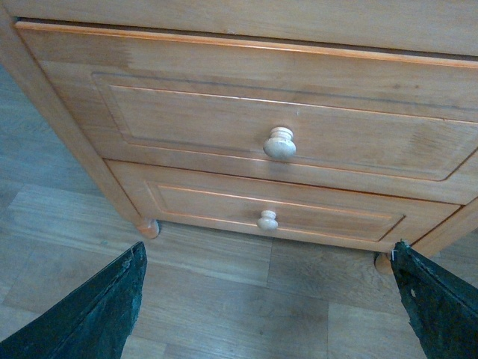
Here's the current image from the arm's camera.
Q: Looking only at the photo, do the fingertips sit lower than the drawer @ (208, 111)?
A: yes
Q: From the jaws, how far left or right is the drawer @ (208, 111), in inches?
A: left: 1.3 in
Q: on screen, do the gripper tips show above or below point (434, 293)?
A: above
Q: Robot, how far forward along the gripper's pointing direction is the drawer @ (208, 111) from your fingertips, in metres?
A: about 0.151 m
